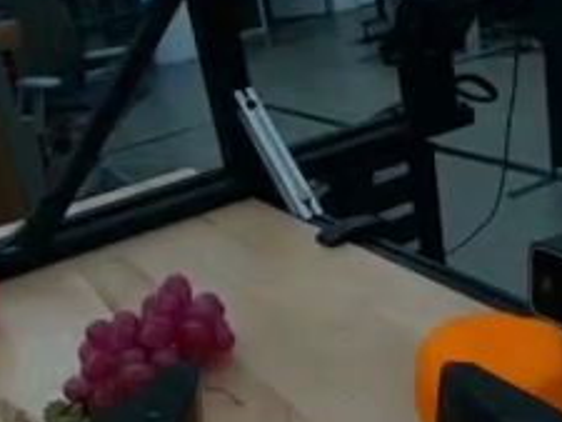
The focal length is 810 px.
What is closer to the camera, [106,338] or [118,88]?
[106,338]

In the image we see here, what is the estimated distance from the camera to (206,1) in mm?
777

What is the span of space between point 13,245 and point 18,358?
197 millimetres

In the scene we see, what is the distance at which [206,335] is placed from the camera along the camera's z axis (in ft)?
1.636

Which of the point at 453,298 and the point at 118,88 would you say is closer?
the point at 453,298

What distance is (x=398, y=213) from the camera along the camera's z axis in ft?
2.935

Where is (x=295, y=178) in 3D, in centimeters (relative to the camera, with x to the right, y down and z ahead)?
(1.3, -3.0, 77.2)

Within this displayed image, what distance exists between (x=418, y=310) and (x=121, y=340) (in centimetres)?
19.7

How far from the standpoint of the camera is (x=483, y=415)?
0.292 feet

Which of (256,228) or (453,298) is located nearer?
(453,298)

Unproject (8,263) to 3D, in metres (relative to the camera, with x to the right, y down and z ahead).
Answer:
(-0.256, 0.050, 0.752)

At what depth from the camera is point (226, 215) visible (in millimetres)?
800

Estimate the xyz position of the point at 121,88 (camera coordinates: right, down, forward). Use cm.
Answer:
(-15.0, -11.3, 76.2)

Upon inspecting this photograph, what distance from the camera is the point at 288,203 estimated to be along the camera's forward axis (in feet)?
2.535

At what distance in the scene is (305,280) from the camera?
2.031ft

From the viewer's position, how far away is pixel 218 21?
78.4 cm

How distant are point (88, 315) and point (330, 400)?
0.254m

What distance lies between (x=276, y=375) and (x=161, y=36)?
0.389 m

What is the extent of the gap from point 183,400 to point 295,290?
1.705ft

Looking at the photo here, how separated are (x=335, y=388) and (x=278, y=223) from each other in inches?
11.90

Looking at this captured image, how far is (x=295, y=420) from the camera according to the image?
0.447 m
